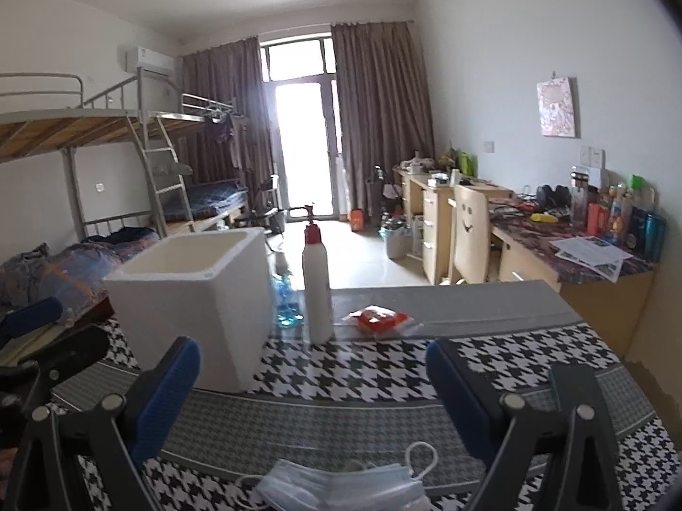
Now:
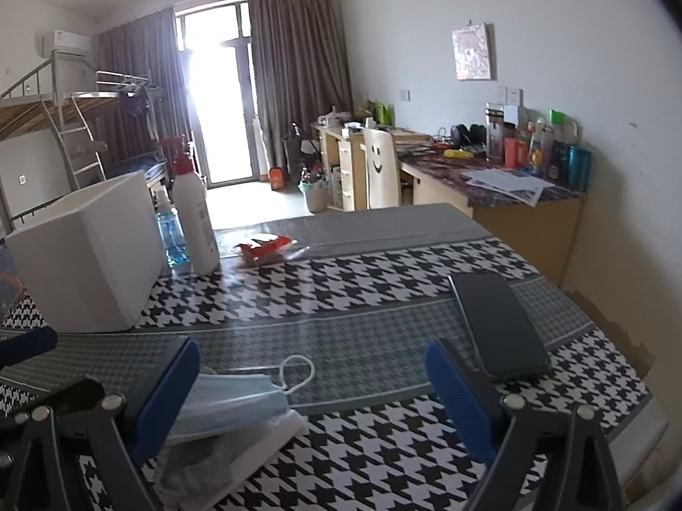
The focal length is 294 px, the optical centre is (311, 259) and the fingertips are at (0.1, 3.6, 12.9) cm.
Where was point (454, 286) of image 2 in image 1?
[553, 378]
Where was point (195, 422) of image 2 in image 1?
out of view
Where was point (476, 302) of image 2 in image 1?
[570, 393]
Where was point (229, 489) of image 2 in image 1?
out of view
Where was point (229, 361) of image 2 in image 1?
[355, 442]
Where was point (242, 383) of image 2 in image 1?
[387, 475]
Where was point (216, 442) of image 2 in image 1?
out of view
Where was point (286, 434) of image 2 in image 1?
out of view
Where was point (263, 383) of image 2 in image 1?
[402, 473]
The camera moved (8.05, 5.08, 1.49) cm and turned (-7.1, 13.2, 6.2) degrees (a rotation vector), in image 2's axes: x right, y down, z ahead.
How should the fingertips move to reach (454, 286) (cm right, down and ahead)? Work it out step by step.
Match in image 1: (553, 378)
Lens distortion: too large to triangulate
Depth ≈ 30.9 cm
Right of the camera ≈ 16.4 cm
Down from the camera ≈ 3.2 cm
Offset = (right, down, depth) - fingertips = (16.4, 3.2, 30.9) - (0.1, 3.6, 12.9) = (16.3, -0.4, 18.0) cm
Is that point where the fingertips would close? no
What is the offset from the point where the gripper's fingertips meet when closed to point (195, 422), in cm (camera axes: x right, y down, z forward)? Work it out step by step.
Match in image 1: out of view, so can't triangulate
Depth ≈ 14.6 cm
Right of the camera ≈ -7.0 cm
Down from the camera ≈ 9.8 cm
Offset = (right, down, depth) - fingertips = (-7.0, 9.8, 14.6) - (0.1, 3.6, 12.9) = (-7.1, 6.2, 1.7) cm
Is that point where the fingertips would close? no
